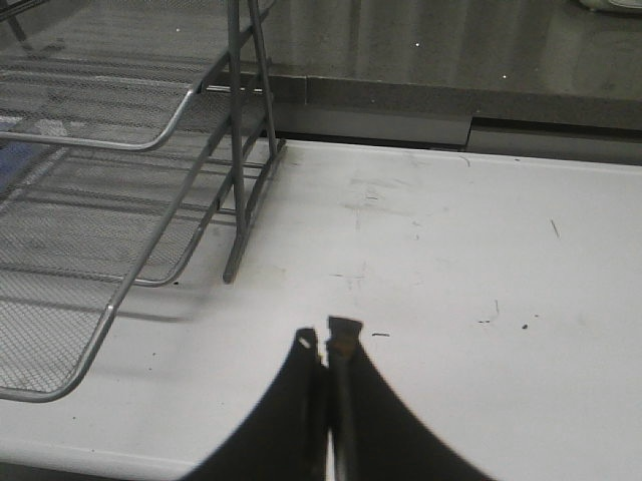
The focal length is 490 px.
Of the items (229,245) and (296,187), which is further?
(296,187)

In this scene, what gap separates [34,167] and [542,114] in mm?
635

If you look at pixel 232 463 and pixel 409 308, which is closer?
pixel 232 463

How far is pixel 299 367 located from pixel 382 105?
600mm

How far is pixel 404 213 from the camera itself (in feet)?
1.90

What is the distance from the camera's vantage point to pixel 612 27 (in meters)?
0.86

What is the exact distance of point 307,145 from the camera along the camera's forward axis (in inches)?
27.67

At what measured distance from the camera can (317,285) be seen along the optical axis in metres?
0.48

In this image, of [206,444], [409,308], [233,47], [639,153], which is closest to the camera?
[206,444]

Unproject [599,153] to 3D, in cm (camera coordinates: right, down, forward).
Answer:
(37.9, -10.1, 67.2)

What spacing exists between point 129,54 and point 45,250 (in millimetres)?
216

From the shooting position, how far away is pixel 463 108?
642mm

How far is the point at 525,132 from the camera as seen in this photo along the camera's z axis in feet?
2.19

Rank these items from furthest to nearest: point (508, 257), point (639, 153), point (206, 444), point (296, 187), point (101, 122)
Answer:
point (639, 153) → point (296, 187) → point (508, 257) → point (101, 122) → point (206, 444)

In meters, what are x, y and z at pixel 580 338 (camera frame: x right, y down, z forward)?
(0.229, 0.095, 0.434)

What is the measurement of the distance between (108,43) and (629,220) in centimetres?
61.4

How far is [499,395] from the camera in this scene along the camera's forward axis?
38.6 centimetres

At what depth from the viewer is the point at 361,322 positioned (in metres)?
0.44

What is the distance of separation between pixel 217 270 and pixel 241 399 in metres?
0.15

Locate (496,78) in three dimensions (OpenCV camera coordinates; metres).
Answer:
(0.233, -0.197, 0.652)

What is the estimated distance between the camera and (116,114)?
0.40 metres

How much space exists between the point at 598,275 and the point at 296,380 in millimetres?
503
